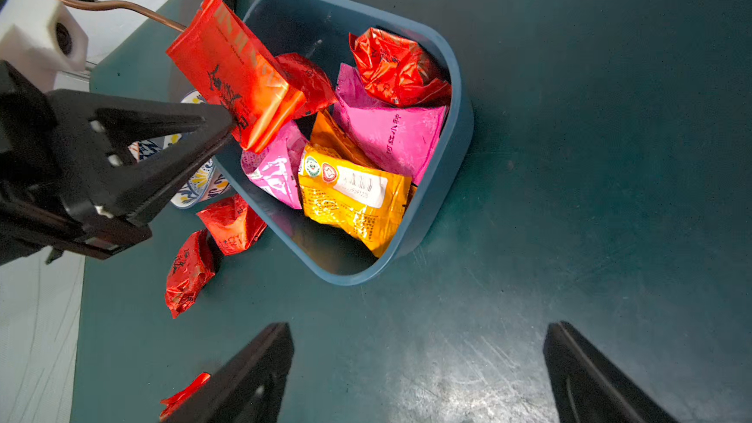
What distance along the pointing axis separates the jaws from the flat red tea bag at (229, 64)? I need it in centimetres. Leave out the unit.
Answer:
13.3
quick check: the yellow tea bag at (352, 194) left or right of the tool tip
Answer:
left
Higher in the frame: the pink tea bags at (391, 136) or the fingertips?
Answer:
the pink tea bags at (391, 136)
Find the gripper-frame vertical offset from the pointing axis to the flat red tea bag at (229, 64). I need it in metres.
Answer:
up: 0.067
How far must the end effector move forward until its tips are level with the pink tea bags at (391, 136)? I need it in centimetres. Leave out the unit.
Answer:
13.6
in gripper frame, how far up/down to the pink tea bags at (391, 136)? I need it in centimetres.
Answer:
up: 2.2
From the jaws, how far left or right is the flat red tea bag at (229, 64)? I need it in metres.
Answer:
left: 0.113
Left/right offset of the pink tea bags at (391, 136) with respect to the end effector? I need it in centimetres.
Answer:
left: 1.0
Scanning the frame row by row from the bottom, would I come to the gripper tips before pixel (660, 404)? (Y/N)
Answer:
N
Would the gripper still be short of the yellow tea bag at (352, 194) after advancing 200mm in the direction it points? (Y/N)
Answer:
N
